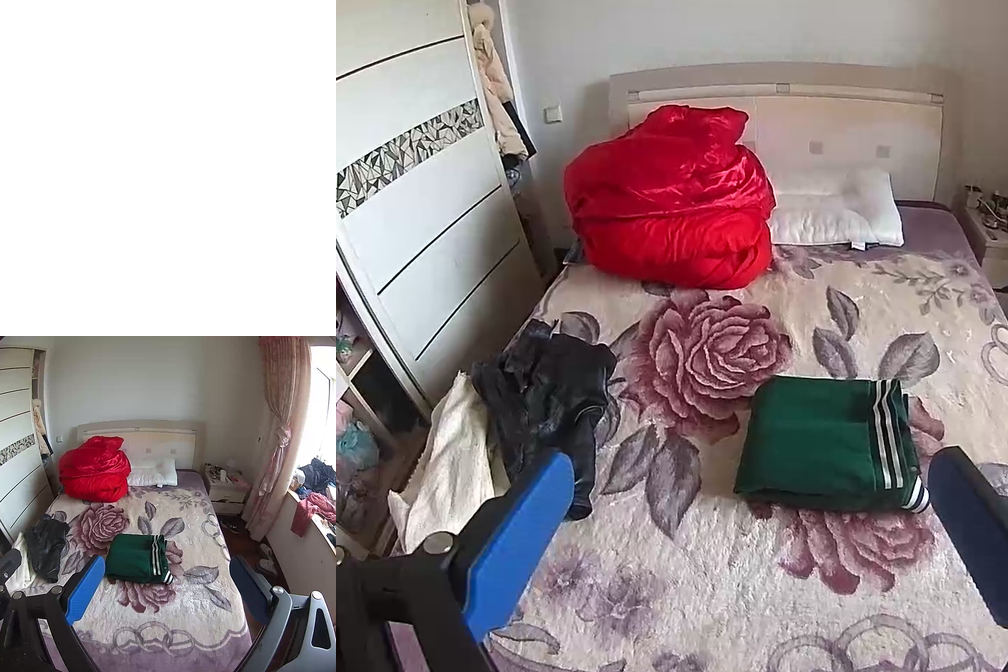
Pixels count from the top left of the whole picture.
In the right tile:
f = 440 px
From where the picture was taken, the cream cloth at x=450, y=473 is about 827 millimeters away.
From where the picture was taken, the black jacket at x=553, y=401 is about 960 millimeters away.
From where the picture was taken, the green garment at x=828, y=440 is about 740 millimeters away.
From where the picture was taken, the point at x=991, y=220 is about 1338 millimeters away.
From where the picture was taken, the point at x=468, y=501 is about 791 millimeters away.
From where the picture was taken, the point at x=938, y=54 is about 1202 millimeters away.
